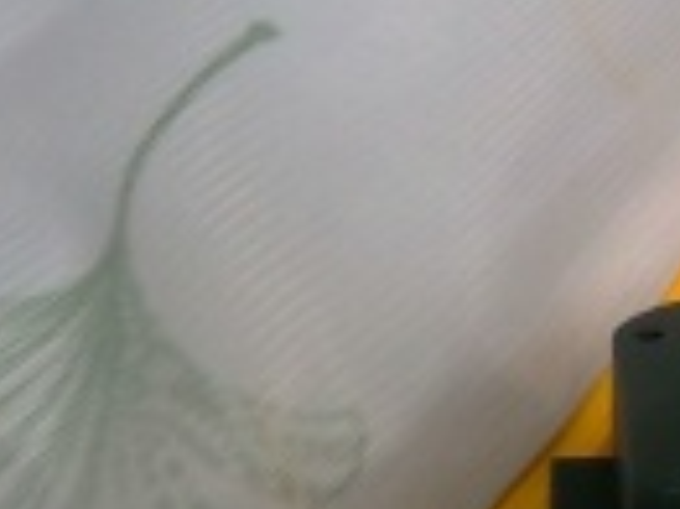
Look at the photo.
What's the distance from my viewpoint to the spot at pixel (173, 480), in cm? 11.7 centimetres.
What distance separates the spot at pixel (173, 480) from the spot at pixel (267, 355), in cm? 1.7 centimetres.
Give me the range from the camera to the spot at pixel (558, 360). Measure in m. 0.134 metres.
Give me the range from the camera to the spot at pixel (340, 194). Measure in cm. 13.7 centimetres.
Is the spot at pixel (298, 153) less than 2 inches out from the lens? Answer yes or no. No.
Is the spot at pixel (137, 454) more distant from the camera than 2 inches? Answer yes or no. Yes.
